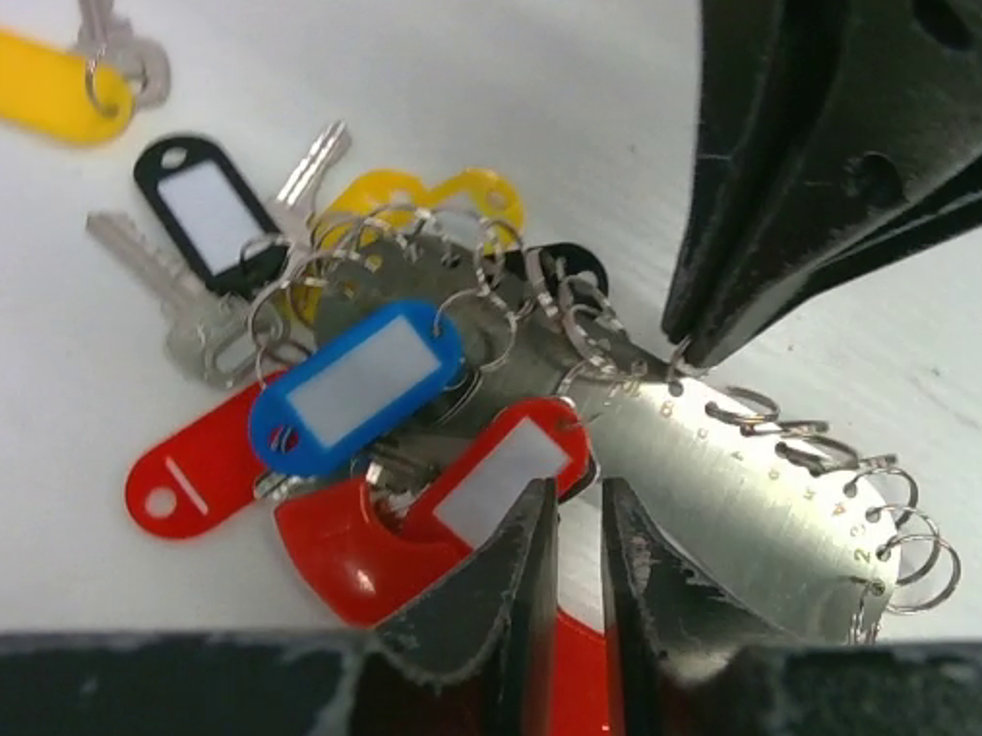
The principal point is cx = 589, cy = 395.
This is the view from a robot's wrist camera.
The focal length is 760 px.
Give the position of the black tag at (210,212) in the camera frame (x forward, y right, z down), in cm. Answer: (17.8, -9.0, -4.4)
